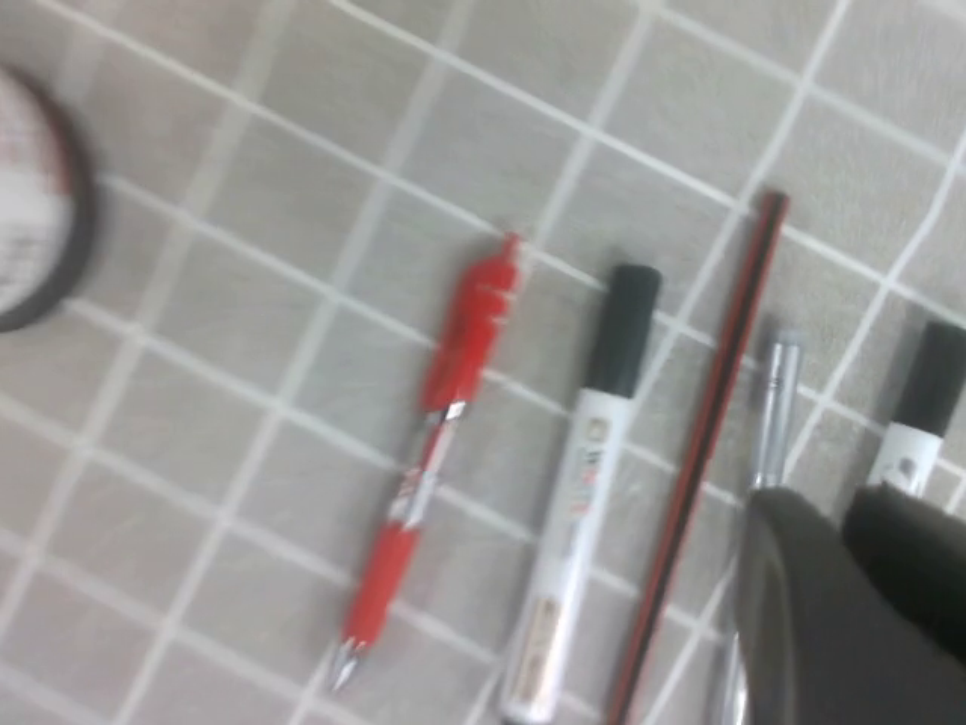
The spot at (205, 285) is 0.0 cm above the work surface.
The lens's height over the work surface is 27.9 cm.
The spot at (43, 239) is 2.6 cm above the work surface.
